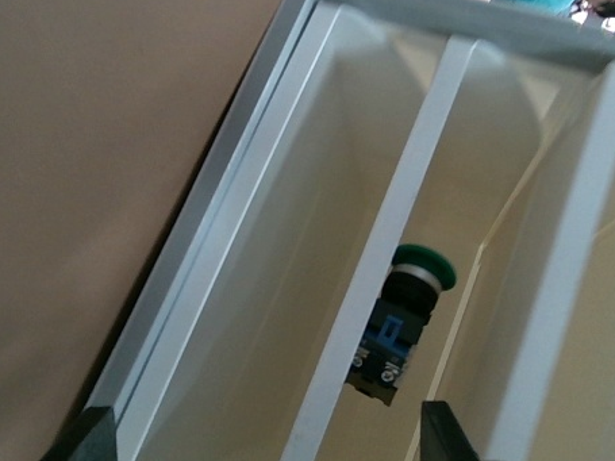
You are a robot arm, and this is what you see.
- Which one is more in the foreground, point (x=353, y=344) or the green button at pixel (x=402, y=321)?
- Point (x=353, y=344).
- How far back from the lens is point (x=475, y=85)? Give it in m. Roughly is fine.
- 0.25 metres.
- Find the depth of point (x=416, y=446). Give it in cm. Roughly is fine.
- 41 centimetres.
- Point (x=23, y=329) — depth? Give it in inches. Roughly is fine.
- 7 inches.
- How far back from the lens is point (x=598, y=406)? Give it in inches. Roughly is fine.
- 10 inches.
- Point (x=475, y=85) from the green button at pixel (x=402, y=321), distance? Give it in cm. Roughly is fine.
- 12 centimetres.
